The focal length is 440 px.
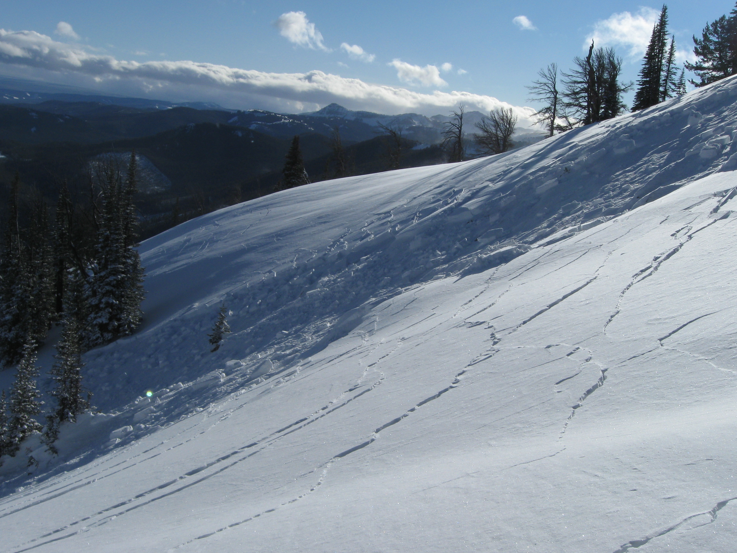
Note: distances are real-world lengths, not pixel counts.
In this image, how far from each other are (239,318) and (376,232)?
5.97 metres

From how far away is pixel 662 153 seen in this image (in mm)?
13208

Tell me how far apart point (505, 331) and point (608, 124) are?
605 inches

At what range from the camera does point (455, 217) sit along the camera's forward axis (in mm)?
15493

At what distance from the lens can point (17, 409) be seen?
515 inches

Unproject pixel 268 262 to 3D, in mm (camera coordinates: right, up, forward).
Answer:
(-4059, 562, 18067)

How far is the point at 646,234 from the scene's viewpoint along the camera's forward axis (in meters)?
8.73

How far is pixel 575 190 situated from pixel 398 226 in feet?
20.1

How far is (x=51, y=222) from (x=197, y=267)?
19369 mm

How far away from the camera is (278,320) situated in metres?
14.2

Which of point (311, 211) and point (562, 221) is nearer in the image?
point (562, 221)

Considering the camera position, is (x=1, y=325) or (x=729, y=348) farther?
(x=1, y=325)

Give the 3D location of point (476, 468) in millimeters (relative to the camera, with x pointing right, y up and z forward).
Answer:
(898, -1595, 3700)

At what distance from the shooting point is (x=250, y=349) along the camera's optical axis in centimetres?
1330

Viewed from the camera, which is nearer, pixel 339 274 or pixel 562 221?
pixel 562 221

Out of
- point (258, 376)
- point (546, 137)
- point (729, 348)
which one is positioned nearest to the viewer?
point (729, 348)

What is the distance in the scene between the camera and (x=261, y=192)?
214 ft

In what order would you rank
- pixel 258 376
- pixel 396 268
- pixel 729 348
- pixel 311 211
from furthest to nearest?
1. pixel 311 211
2. pixel 396 268
3. pixel 258 376
4. pixel 729 348

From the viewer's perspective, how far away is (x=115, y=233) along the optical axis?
2003cm

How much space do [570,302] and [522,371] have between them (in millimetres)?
2249

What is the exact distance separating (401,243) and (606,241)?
7.11 meters

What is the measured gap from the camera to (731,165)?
10.4 metres

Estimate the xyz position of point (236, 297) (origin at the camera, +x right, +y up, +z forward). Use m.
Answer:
(-4.89, -0.76, 16.40)
